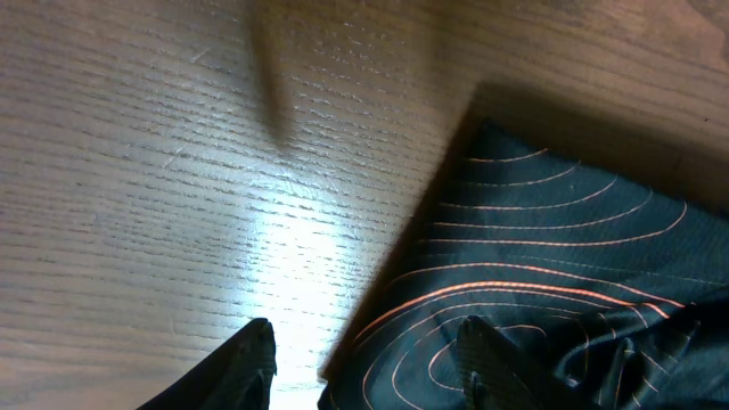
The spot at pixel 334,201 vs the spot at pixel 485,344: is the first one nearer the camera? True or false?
False.

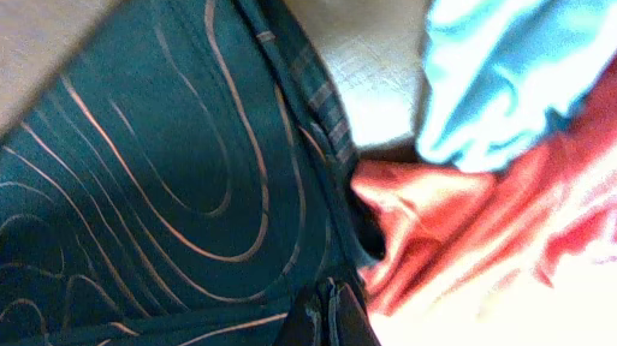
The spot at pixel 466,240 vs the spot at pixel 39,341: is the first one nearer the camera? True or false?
True.

